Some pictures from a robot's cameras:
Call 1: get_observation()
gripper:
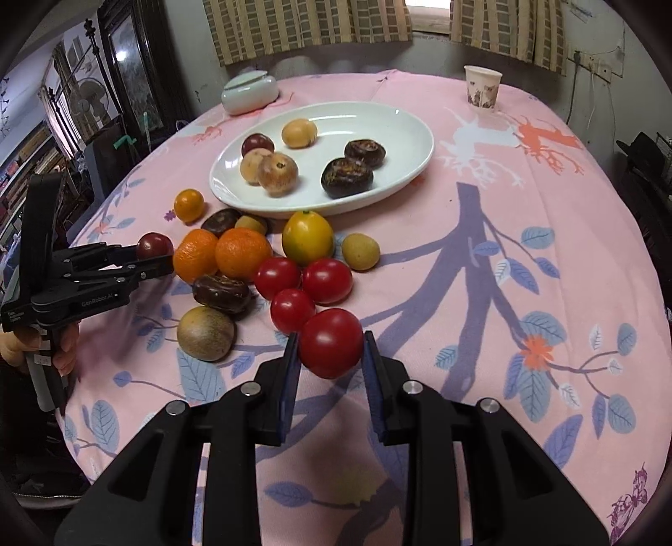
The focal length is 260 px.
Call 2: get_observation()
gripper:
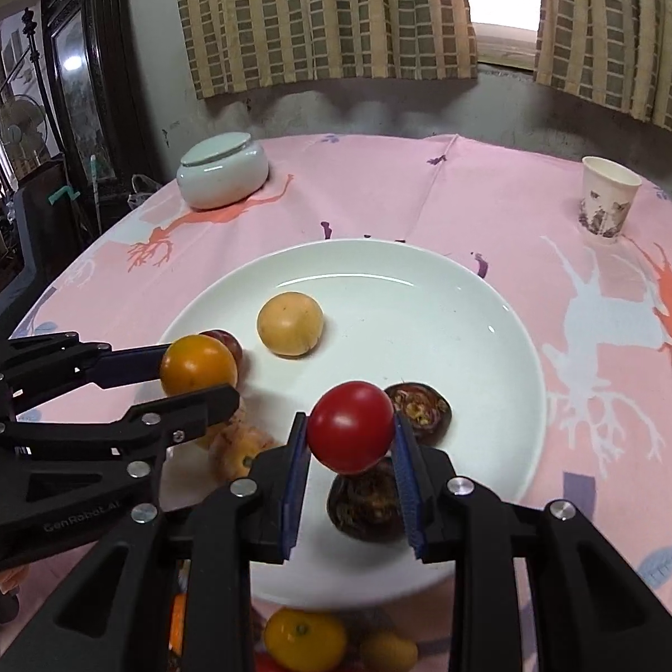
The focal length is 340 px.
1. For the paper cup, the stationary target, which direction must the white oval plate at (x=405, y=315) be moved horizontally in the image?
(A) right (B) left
A
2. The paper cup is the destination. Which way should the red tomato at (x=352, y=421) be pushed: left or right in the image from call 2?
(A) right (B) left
A
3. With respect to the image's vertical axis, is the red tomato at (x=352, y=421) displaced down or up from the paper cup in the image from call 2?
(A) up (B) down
B
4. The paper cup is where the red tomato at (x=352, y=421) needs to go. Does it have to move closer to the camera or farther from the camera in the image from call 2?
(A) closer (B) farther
B
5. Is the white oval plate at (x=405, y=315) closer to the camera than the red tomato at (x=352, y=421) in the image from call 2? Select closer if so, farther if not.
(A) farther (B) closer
A
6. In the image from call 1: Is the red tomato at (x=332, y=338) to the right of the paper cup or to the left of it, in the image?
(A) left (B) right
A
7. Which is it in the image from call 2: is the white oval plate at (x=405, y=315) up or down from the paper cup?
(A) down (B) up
A
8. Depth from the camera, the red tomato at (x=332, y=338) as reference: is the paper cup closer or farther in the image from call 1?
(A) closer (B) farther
B
